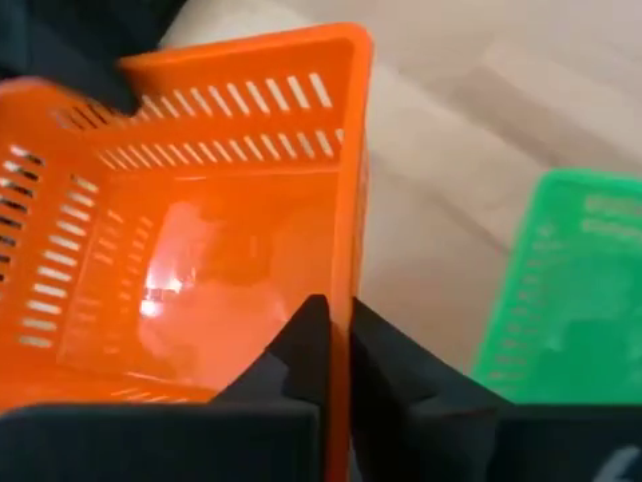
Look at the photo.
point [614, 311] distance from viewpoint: 7.9 in.
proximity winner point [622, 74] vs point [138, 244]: Point [138, 244].
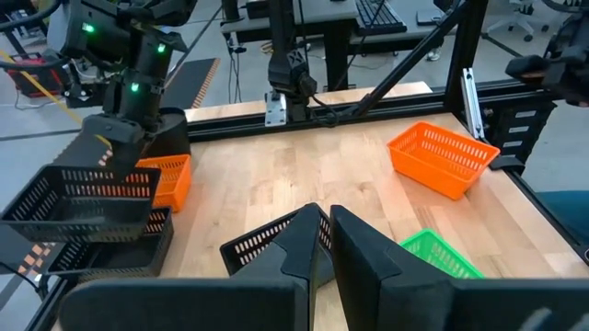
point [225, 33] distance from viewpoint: 41.0 in.
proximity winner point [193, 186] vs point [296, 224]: Point [296, 224].
